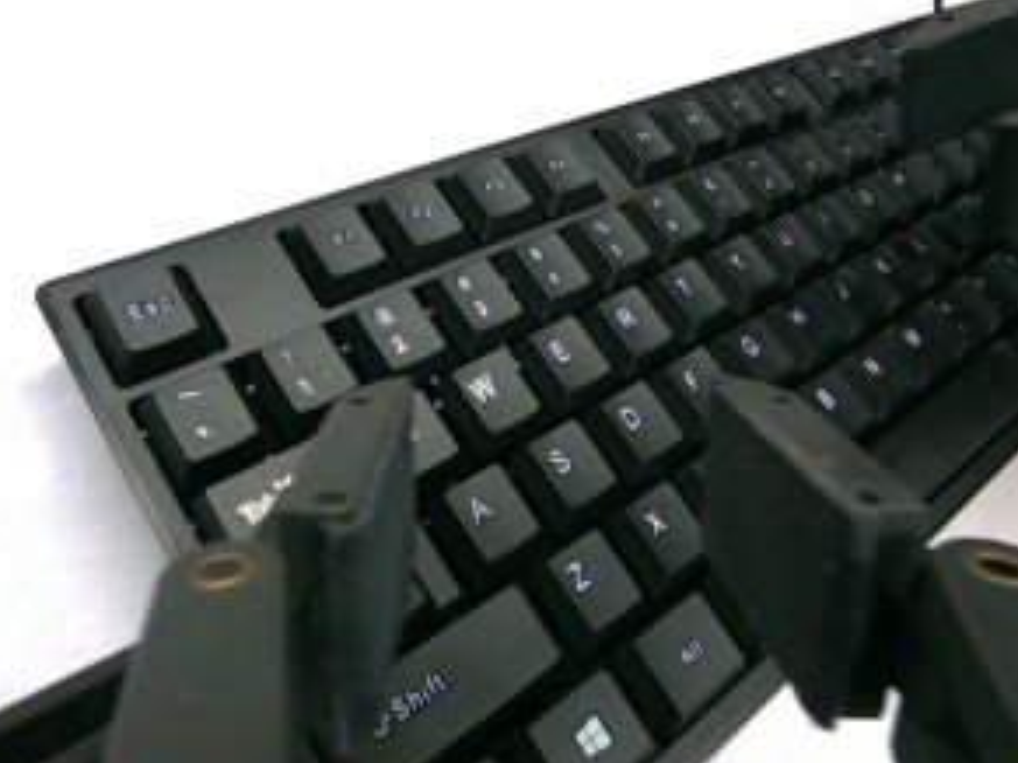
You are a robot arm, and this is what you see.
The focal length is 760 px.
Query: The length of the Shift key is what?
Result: 35 mm
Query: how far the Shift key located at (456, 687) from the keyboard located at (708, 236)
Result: 118 mm
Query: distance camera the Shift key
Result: 118 mm
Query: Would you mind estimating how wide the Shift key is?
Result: 15 mm
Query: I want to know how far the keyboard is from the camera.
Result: 181 mm
